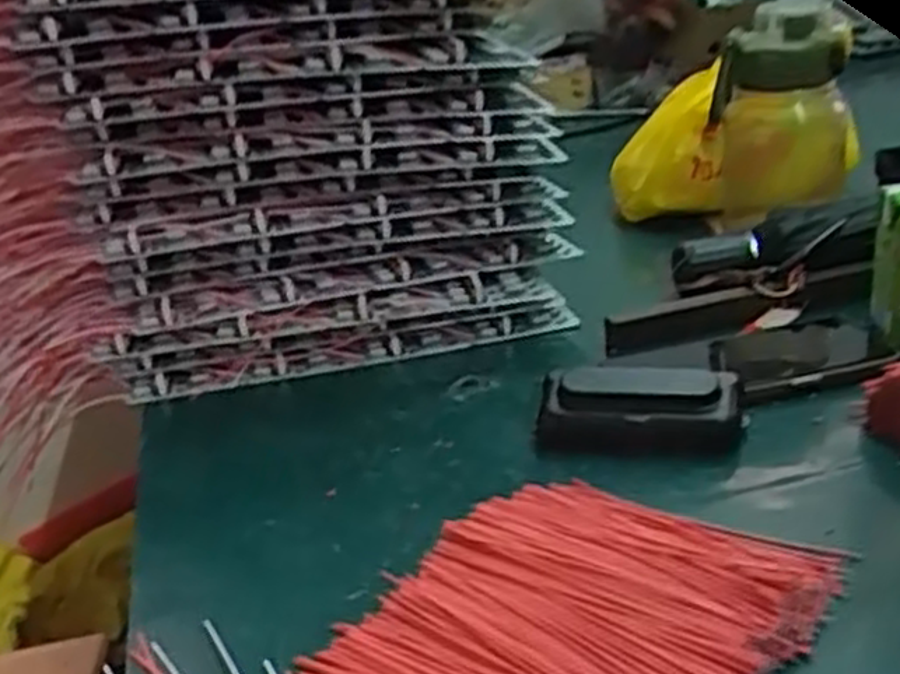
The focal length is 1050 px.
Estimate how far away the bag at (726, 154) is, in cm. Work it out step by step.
Edge pixels: (610, 168), (860, 149)
Real size: about 19.9 cm
Apparent size = sqrt((860 - 610)^2 + (168 - 149)^2) = 251 px
Depth = focal length * real size / apparent size = 1050 * 19.9 / 251 = 83.2 cm
